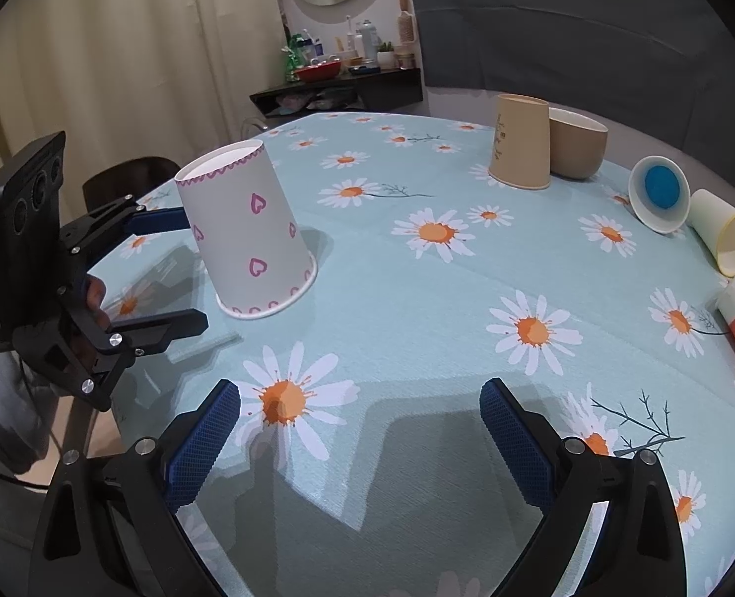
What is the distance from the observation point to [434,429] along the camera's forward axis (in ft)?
0.390

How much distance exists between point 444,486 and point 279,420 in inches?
3.08

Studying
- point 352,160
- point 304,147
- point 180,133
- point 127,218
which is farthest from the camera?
point 180,133

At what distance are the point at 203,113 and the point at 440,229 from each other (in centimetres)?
123.9

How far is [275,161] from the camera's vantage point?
0.389 meters

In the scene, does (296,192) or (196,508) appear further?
(296,192)

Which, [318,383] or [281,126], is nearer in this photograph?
[318,383]

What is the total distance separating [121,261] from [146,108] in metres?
1.008

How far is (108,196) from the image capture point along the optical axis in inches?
20.48

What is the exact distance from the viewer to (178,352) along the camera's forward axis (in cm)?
16.3

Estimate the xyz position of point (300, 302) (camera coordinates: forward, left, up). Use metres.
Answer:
(0.182, 0.040, -0.002)

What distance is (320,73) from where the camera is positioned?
0.846 metres

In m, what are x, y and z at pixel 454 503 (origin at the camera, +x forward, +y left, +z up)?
(0.095, -0.035, -0.079)

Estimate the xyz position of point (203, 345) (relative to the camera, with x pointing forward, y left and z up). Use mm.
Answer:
(165, 99, -29)

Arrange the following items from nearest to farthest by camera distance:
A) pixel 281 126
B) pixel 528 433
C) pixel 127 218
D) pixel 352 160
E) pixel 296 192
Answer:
pixel 528 433 < pixel 127 218 < pixel 296 192 < pixel 352 160 < pixel 281 126

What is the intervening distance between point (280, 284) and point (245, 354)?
45mm

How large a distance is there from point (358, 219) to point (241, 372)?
151 mm

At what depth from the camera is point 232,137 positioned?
1.087 m

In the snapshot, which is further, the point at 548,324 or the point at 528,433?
the point at 548,324

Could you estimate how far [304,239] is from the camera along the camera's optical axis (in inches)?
9.04

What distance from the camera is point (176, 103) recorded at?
83.6cm

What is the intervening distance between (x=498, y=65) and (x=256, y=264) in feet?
3.282

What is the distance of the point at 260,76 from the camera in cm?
102.6
